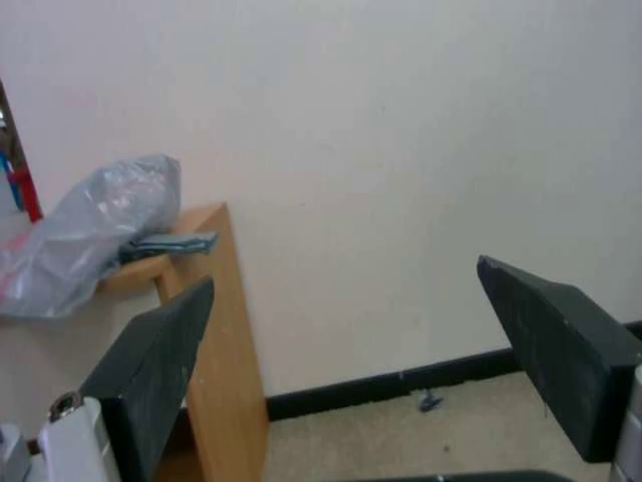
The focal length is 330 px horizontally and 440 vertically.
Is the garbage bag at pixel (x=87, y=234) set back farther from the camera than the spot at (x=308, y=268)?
No.
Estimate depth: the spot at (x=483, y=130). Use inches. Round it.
29
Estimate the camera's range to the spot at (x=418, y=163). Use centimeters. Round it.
74
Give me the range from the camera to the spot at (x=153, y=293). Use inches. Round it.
17
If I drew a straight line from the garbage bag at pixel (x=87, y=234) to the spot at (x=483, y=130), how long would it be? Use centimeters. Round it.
76
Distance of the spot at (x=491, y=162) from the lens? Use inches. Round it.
29
